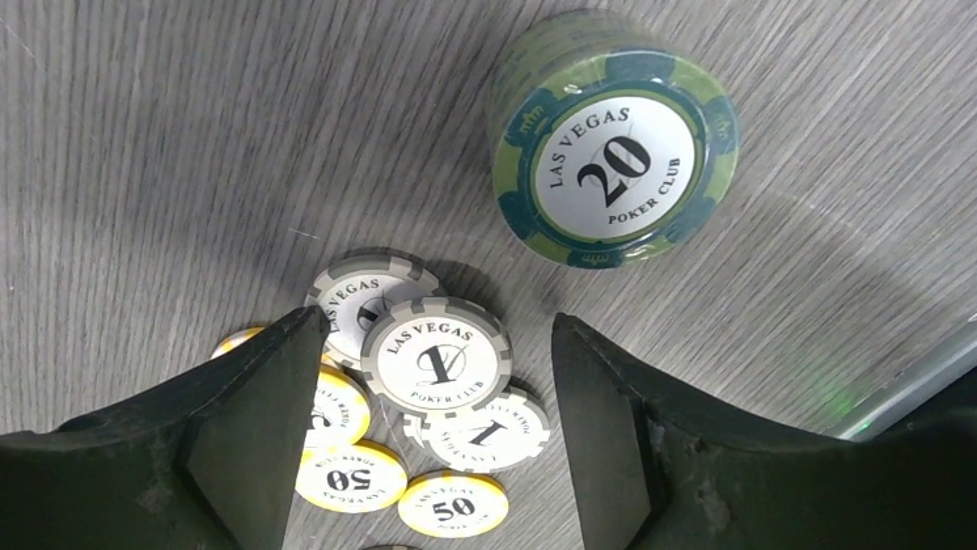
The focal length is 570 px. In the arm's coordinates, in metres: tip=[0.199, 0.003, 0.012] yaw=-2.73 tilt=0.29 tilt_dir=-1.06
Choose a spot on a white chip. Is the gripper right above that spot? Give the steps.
White chip: at (366, 283)
Going straight down, the gripper lands at: (433, 326)
Gap right in the picture ≈ -0.017 m
Gap up in the picture ≈ 0.012 m
Picture right, in the arm's axes = (cos(yaw), sin(yaw)) = (cos(-2.73), sin(-2.73)) = (-0.916, -0.400)
Picture up, in the arm's axes = (-sin(yaw), cos(yaw)) = (0.400, -0.916)
Move = gap right * picture right + gap up * picture up = -0.017 * (-0.916, -0.400) + 0.012 * (0.400, -0.916) = (0.020, -0.004) m
Target = tip + move = (0.199, 0.003) + (0.020, -0.004) = (0.219, -0.001) m
Length of the move = sqrt(0.020^2 + (-0.004)^2) = 0.02040 m
Lined up (within 0.02 m)? 0.02040 >= 0.02, so no
